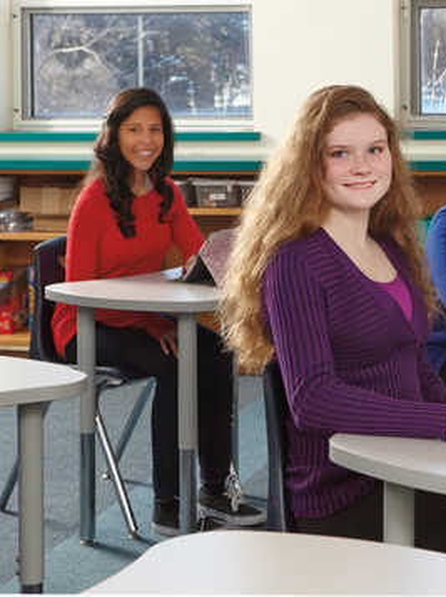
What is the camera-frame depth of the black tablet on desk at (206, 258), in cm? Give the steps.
Opposite edges: (221, 229), (206, 284)
Real size parallel to the image plane: about 15.3 cm
Size in pixels = sqrt((221 - 206)^2 + (284 - 229)^2) = 57 px
Focal length: about 1280 px
Distance = focal length * real size / size in pixels = 1280 * 15.3 / 57 = 343.6 cm
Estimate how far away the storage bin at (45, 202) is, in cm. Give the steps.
Opposite edges: (19, 198), (76, 198)
Real size parallel to the image plane: about 26.7 cm
Size in pixels = 76 - 19 = 57 px
Distance = focal length * real size / size in pixels = 1280 * 26.7 / 57 = 599.6 cm
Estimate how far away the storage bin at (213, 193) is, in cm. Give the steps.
Opposite edges: (194, 194), (240, 194)
Real size parallel to the image plane: about 20.8 cm
Size in pixels = 240 - 194 = 46 px
Distance = focal length * real size / size in pixels = 1280 * 20.8 / 46 = 578.8 cm
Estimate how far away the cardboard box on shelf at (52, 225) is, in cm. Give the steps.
Opposite edges: (31, 225), (68, 225)
Real size parallel to the image plane: about 17.2 cm
Size in pixels = 68 - 31 = 37 px
Distance = focal length * real size / size in pixels = 1280 * 17.2 / 37 = 595.0 cm
